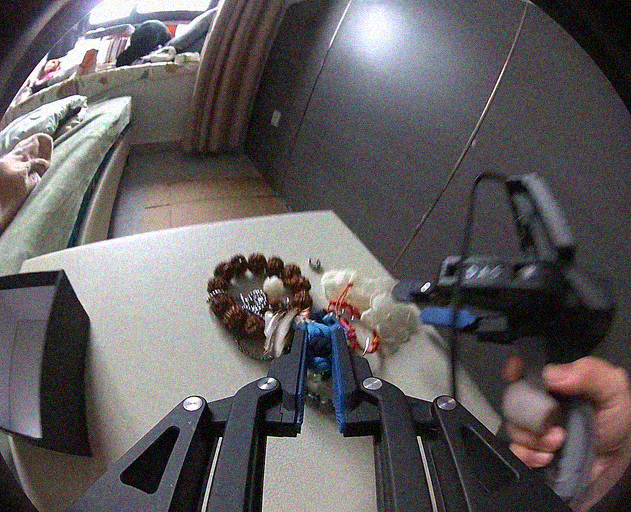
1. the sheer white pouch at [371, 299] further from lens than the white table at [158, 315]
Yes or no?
Yes.
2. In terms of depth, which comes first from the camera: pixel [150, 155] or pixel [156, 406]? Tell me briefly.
That's pixel [156, 406].
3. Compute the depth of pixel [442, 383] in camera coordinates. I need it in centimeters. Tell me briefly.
Pixel [442, 383] sits about 19.3 cm away.
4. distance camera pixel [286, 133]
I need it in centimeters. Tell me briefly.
104.4 cm.
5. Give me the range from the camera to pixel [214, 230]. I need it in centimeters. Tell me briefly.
Depth: 24.7 cm.
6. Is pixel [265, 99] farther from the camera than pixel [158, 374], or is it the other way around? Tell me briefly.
It's pixel [265, 99].
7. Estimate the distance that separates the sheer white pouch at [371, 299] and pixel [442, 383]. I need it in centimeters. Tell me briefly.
About 11.0 cm.
